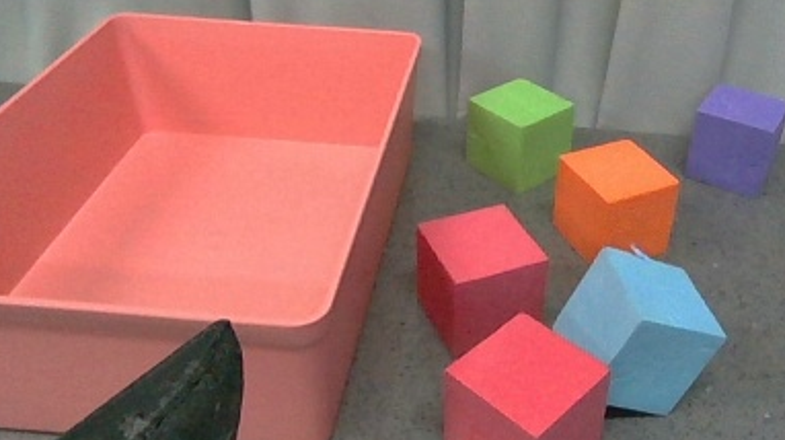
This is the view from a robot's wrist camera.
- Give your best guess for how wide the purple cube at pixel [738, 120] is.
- 6.4 centimeters
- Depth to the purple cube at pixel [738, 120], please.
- 62.7 centimeters
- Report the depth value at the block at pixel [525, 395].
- 39.0 centimeters
